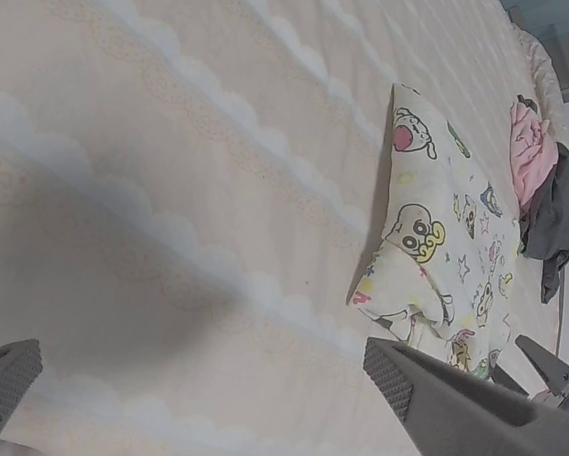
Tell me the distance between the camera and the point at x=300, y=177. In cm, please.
20.5

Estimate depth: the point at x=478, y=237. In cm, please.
33.8

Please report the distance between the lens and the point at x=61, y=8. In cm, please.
10.7

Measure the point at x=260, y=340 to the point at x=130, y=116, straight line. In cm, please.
12.8

